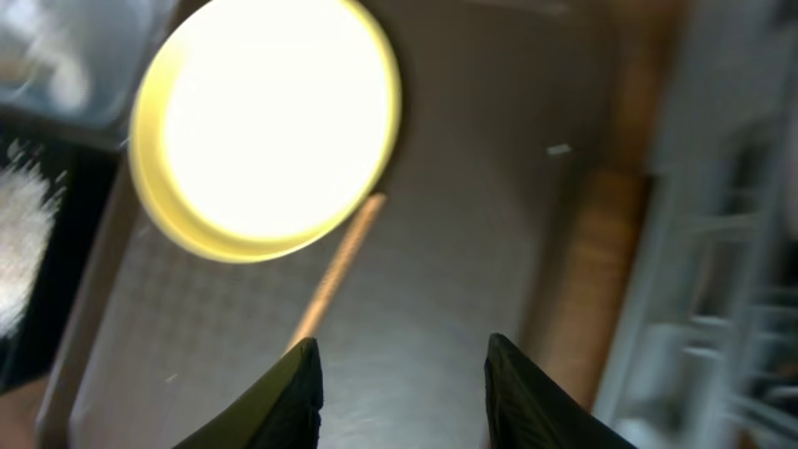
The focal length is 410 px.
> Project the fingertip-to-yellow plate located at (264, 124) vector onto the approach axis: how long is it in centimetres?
20.8 centimetres.
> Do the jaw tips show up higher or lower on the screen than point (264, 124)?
Lower.
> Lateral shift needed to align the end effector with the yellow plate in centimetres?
Left: 9.1 centimetres.
